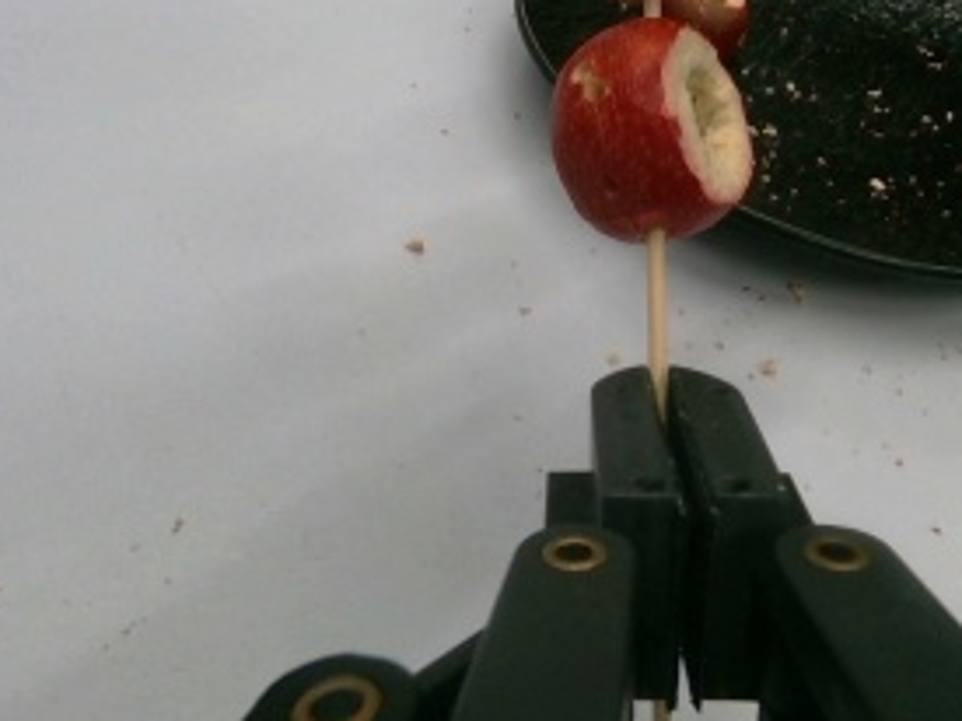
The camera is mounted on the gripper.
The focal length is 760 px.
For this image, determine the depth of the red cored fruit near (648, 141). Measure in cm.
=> 8.6 centimeters or so.
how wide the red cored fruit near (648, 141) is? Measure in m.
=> About 0.023 meters across.
